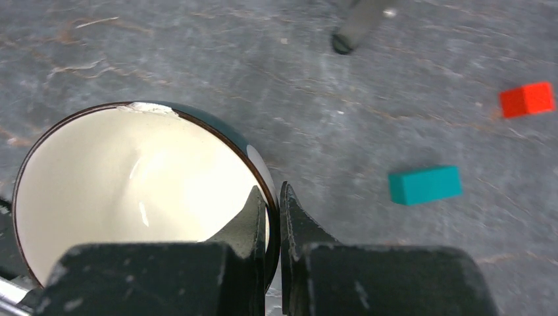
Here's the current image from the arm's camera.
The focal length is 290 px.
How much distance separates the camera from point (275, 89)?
24.5 centimetres
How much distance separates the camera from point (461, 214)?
25.9 centimetres
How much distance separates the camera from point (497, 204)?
26.3 centimetres
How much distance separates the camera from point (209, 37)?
24.1 centimetres
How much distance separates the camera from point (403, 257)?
3.3 centimetres
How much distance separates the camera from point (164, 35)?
23.8 centimetres
